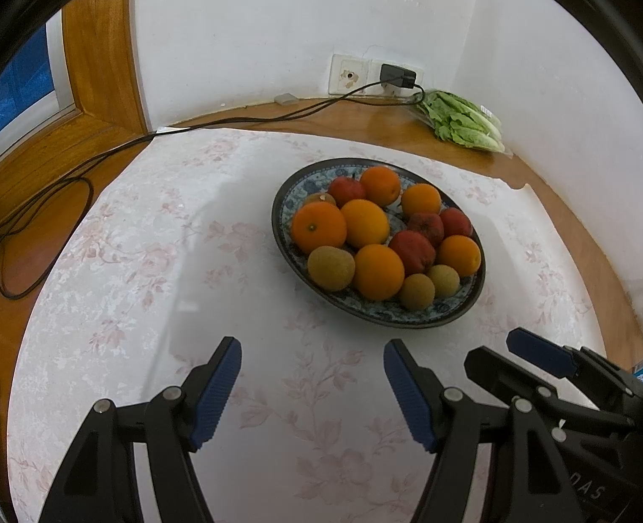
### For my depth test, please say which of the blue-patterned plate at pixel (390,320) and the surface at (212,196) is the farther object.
surface at (212,196)

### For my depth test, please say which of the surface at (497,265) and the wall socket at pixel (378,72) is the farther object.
wall socket at pixel (378,72)

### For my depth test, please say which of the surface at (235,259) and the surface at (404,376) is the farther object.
surface at (235,259)

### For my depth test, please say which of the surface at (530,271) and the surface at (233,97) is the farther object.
surface at (233,97)

